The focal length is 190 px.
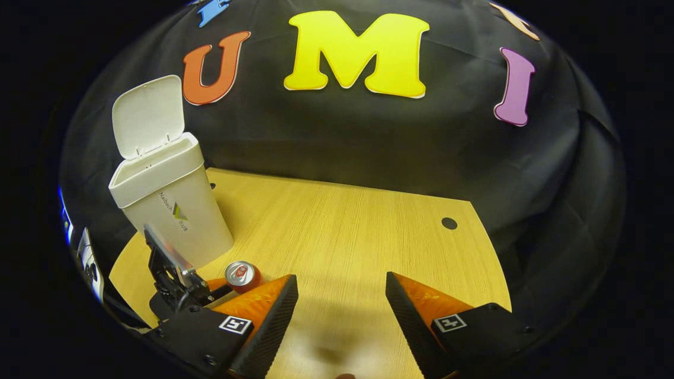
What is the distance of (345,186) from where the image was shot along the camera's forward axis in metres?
0.66

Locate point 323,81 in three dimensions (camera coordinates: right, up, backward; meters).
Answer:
(-0.037, 0.310, -0.406)

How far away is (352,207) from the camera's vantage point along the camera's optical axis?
564 millimetres

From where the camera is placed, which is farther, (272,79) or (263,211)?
(263,211)

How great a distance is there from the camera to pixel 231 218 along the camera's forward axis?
500mm

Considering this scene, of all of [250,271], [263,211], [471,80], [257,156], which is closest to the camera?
[250,271]

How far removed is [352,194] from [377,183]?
9.2 centimetres

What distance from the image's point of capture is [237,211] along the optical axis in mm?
526

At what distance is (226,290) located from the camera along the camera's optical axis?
230 mm

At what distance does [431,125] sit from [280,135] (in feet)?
1.41

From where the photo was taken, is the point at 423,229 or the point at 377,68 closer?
the point at 377,68

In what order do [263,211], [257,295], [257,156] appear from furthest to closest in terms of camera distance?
[257,156]
[263,211]
[257,295]

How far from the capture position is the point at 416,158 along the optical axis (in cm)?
51.2

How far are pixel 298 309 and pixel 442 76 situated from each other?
673mm

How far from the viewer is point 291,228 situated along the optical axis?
1.584 ft

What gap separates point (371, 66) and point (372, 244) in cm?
49.9

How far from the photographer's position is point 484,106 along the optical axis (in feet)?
1.13

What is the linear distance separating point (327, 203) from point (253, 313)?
500 mm

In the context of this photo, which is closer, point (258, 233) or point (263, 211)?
point (258, 233)

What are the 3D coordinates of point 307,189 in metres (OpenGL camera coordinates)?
(-0.101, -0.001, -0.634)

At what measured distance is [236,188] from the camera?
0.63 metres

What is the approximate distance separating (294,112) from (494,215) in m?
0.83

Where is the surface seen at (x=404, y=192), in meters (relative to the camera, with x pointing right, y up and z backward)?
(0.232, -0.009, -0.629)
